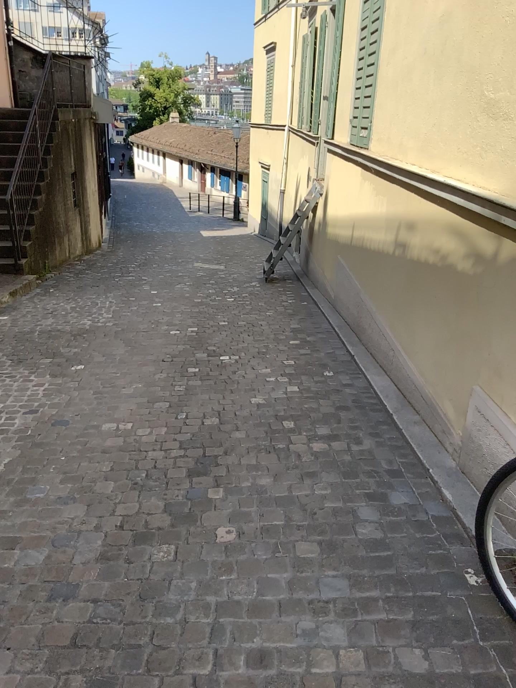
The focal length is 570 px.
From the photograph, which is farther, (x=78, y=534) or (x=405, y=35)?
(x=405, y=35)

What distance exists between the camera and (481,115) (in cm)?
265

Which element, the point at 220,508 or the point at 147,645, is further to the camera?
the point at 220,508

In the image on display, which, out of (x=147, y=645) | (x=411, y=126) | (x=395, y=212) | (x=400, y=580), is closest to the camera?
(x=147, y=645)

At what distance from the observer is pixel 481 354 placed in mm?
2639

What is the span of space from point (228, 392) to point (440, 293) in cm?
156

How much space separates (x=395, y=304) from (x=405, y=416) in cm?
93

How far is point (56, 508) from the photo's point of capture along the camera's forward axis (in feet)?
8.40

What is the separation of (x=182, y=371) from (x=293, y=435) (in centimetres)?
139

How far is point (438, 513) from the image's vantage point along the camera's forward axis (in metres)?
2.46

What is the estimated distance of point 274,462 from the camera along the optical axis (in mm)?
2947

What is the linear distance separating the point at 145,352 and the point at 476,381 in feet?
9.61

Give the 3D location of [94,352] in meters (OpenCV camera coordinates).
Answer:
(-1.39, 0.08, 4.83)

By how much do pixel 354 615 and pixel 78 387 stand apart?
2.73m

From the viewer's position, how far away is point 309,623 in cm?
188

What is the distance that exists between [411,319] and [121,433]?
191cm

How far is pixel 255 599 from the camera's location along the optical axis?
1.99 metres

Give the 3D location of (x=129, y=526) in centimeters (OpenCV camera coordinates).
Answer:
(-54, 77, 240)

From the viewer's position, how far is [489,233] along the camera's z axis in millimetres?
2654

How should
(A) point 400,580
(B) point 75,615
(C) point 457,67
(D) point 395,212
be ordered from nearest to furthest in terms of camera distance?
(B) point 75,615 → (A) point 400,580 → (C) point 457,67 → (D) point 395,212

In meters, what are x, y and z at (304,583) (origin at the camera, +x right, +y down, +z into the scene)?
(0.16, 0.87, 2.06)

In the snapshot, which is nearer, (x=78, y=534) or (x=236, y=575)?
(x=236, y=575)

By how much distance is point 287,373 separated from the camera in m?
4.32
